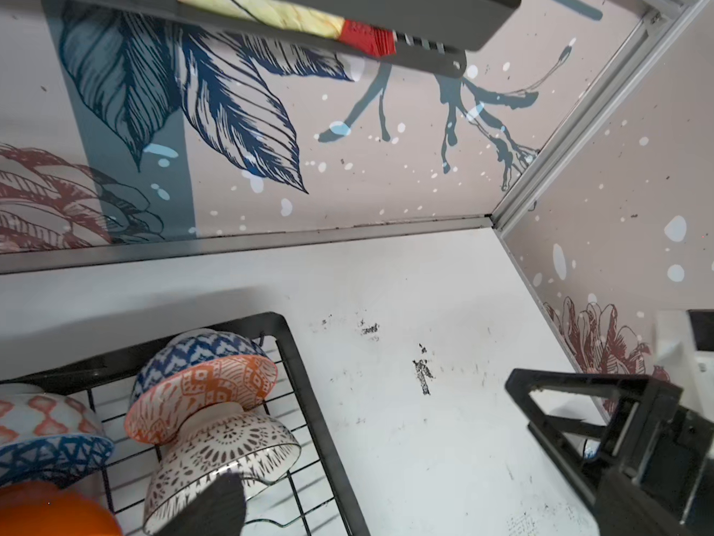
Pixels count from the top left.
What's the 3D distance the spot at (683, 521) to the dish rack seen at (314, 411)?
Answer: 28.9 cm
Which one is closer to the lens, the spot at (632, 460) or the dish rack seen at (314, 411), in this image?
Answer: the spot at (632, 460)
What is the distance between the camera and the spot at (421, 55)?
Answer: 25.6 cm
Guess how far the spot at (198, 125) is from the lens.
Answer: 41.7 cm
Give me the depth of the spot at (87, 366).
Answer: 33.3 cm
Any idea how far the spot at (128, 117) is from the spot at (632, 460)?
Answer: 47.0 cm
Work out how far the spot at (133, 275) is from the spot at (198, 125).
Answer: 17.3 cm
